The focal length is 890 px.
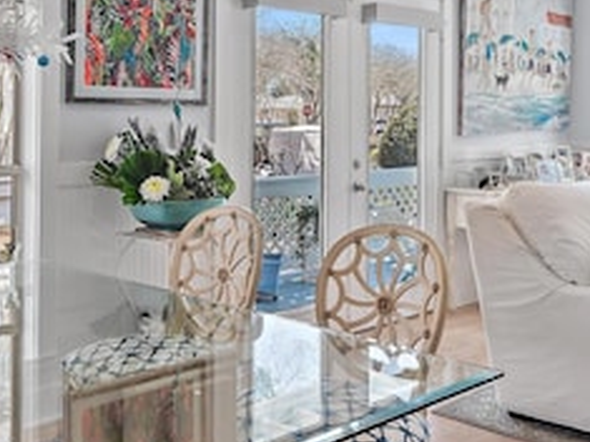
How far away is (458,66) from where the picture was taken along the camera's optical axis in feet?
17.9

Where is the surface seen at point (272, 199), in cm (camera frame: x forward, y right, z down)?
(449, -11, -11)

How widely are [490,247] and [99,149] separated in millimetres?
1641

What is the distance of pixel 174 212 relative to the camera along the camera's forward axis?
3.52 metres

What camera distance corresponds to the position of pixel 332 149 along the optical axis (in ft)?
15.6

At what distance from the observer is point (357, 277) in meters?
2.55

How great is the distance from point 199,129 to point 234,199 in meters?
0.41

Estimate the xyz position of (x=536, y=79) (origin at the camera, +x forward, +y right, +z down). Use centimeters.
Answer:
(610, 167, -99)

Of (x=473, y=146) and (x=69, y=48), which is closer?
(x=69, y=48)

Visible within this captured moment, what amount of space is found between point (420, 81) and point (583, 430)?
248 centimetres

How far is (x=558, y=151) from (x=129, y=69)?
3637 mm

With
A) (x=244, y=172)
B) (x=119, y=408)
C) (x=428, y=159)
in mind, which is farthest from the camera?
(x=428, y=159)

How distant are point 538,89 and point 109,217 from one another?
11.7ft

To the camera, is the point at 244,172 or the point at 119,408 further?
the point at 244,172

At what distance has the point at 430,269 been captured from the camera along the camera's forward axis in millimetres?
2456

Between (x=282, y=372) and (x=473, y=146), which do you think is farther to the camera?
(x=473, y=146)

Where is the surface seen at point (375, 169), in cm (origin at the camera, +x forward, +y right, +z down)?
(503, 46, -30)

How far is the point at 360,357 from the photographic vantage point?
6.33 feet

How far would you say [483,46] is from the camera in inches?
221

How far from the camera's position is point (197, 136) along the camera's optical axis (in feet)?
13.2

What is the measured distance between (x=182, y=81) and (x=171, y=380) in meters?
2.39

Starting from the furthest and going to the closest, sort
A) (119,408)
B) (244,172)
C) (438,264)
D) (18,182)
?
(244,172), (18,182), (438,264), (119,408)

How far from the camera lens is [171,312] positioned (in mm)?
2363
